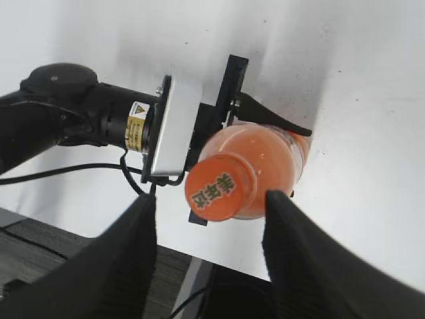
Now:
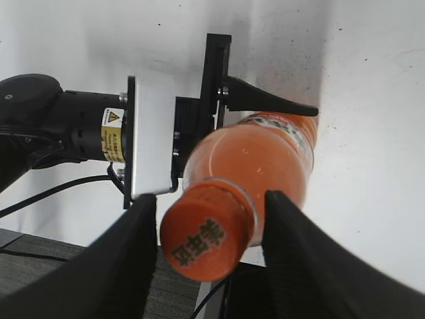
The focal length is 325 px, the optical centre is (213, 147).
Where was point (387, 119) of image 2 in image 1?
[368, 153]
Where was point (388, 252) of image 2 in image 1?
hidden
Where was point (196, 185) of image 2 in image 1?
[216, 154]
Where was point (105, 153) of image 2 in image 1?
[127, 139]
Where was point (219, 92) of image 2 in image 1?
[231, 104]
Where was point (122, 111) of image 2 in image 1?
[148, 106]
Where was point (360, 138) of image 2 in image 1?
[344, 166]
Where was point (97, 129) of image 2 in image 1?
[125, 118]
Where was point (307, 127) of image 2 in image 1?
[301, 145]
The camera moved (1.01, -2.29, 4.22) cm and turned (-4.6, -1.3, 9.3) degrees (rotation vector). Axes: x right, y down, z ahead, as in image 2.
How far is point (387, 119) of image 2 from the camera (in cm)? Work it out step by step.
In image 1: (368, 153)
Lens distortion: small
Corrected for the turn = (368, 153) rotated by (4.6, 1.3, -9.3) degrees = (375, 101)
Disparity in y = 101 - 119 = -18 px
Pixels from centre = 101 - 147 = -46 px
Depth = (focal length * move down - pixels from centre * move ahead) / disparity = (325 * (-2.29) - (-46) * 4.22) / (-18) = (-744.25 - (-194.12)) / (-18) = -550.13 / (-18) = 30.6 cm
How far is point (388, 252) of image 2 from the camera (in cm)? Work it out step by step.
In image 1: hidden, so can't triangulate
Estimated depth: about 32.8 cm
